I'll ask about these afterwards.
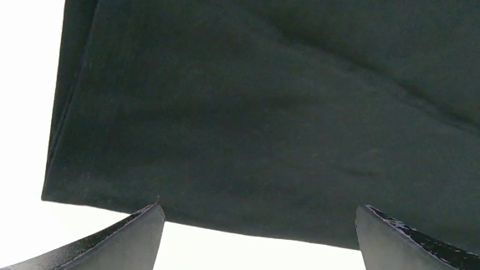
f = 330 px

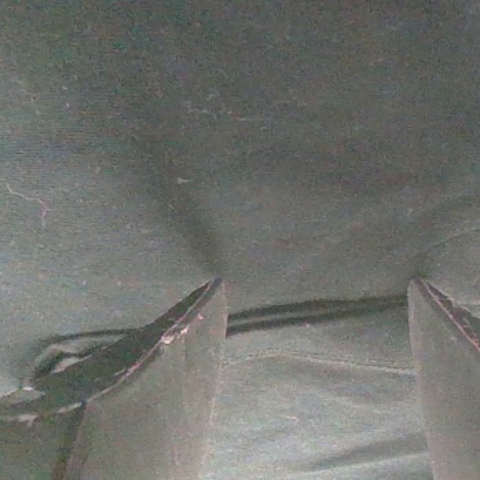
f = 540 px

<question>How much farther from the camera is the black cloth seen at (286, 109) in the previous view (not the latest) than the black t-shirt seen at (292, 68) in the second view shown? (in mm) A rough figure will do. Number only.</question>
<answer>98</answer>
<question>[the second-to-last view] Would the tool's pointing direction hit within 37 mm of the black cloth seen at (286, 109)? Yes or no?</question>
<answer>yes</answer>
